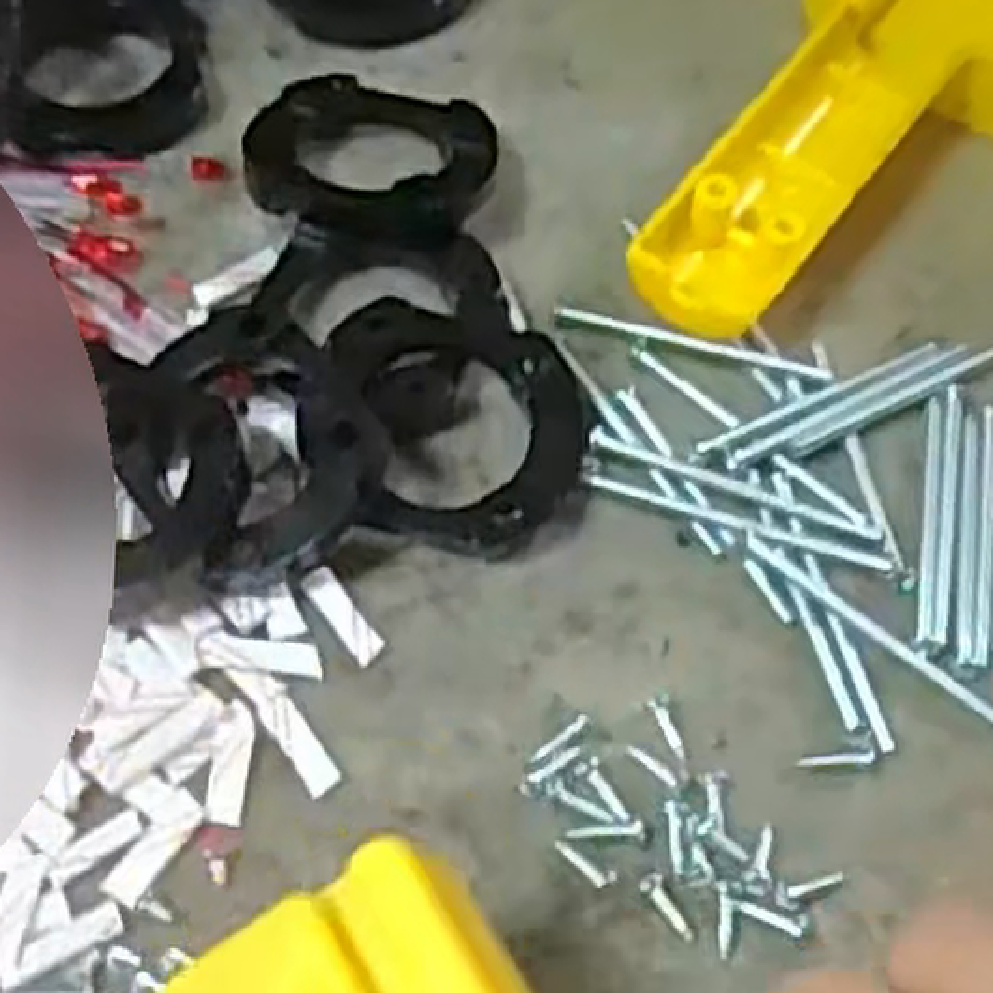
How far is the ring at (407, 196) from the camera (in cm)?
34.9
